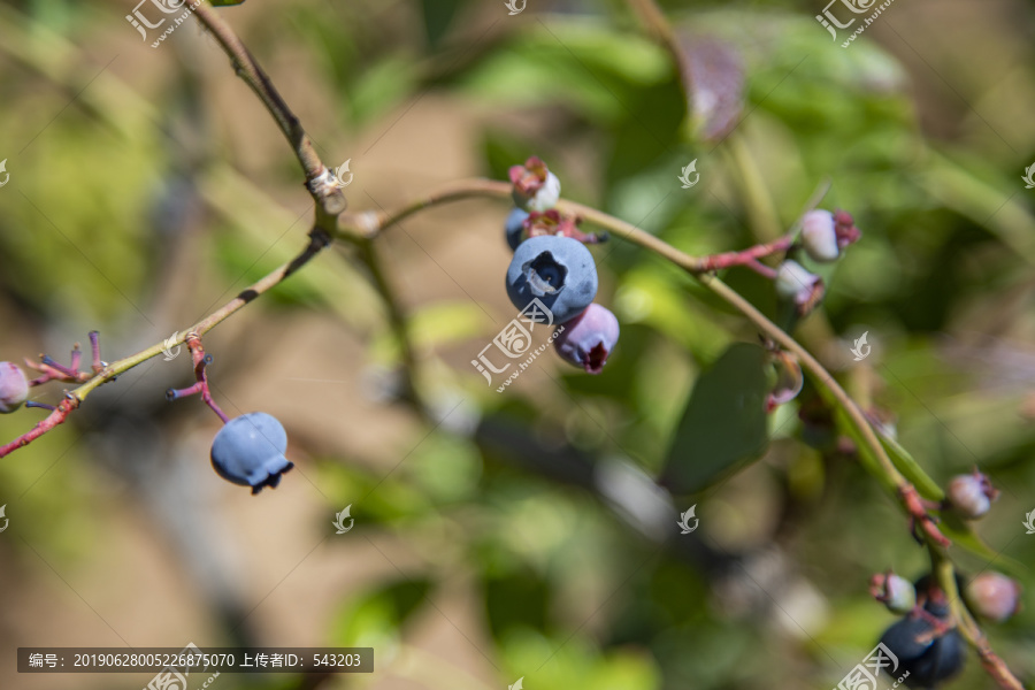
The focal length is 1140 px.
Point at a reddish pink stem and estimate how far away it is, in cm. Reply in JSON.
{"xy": [745, 254], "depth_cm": 17.4}
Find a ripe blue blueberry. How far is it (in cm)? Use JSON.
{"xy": [552, 276], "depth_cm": 16.4}
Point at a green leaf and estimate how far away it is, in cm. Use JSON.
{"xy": [721, 421], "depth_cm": 18.7}
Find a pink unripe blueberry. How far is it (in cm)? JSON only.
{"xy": [588, 338], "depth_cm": 16.8}
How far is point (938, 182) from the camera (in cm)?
26.7
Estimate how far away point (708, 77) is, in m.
0.224
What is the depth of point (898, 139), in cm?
25.0
